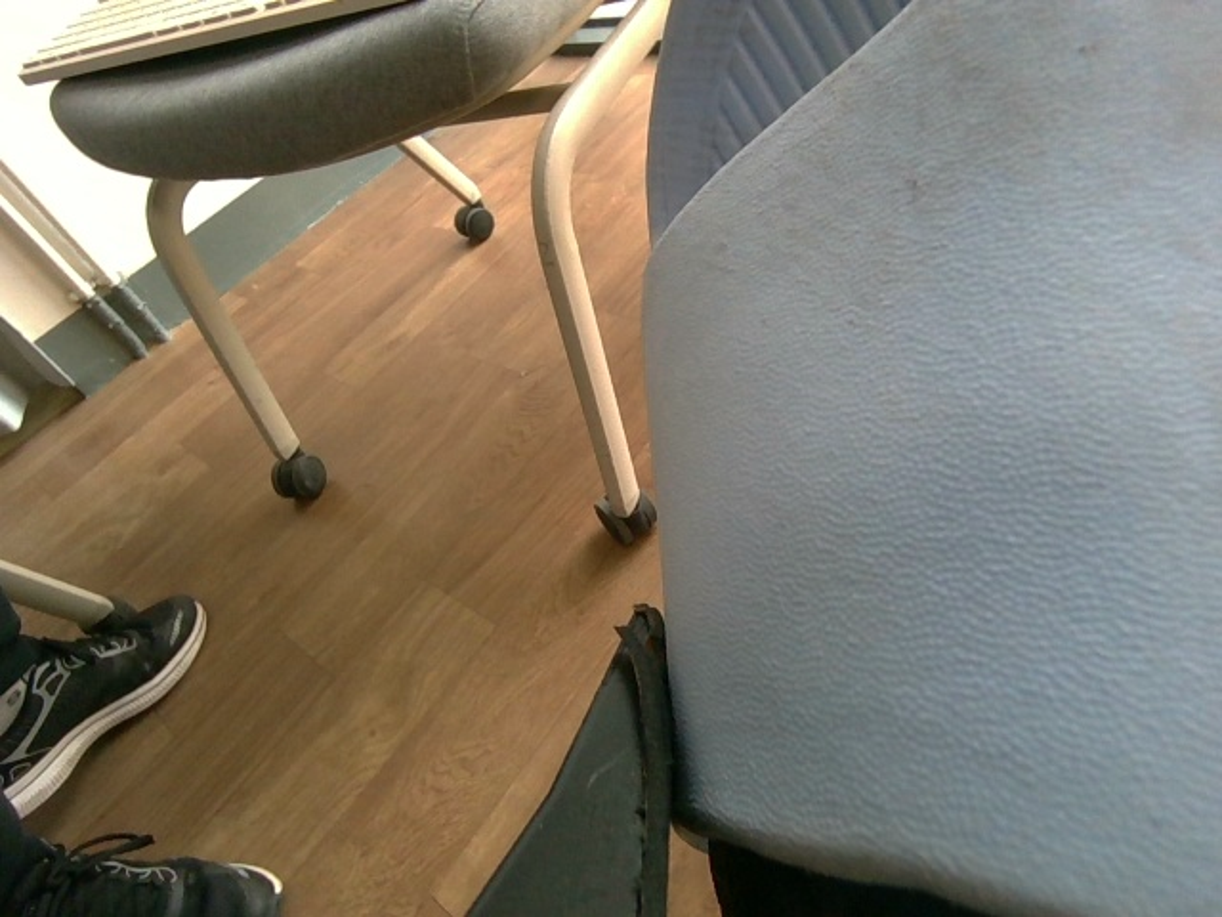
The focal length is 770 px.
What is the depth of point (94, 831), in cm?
71.2
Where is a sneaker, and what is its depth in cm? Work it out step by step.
Position in the image: (86, 686)
Opposite edges: (47, 640), (120, 722)
Apparent size = sqrt((120 - 47)^2 + (722 - 640)^2) = 110 px
Real size ≈ 10.4 cm
Depth = focal length * real size / apparent size = 770 * 10.4 / 110 = 72.8 cm
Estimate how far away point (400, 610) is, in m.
0.77
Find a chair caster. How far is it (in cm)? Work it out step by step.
Position in the image: (298, 478)
Opposite edges: (272, 474), (325, 474)
Apparent size = 325 - 272 = 53 px
Real size ≈ 5.9 cm
Depth = focal length * real size / apparent size = 770 * 5.9 / 53 = 85.7 cm
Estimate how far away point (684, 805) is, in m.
0.07
